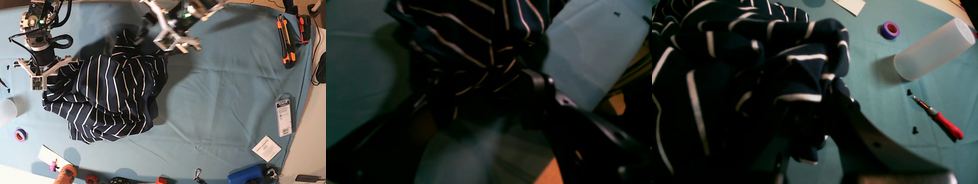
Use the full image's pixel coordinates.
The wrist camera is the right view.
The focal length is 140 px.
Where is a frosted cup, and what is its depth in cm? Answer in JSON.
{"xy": [932, 51], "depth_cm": 27.7}
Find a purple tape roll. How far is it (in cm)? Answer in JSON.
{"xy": [890, 28], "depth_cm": 38.3}
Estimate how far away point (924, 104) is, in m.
0.328
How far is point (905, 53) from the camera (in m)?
0.325
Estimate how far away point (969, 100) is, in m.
0.399
